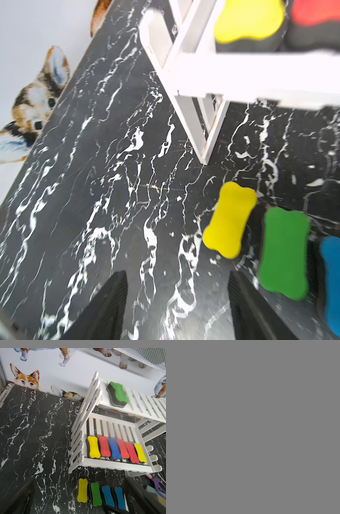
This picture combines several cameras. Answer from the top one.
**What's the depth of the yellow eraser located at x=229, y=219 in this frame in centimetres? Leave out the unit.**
20.4

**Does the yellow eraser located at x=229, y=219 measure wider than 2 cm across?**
yes

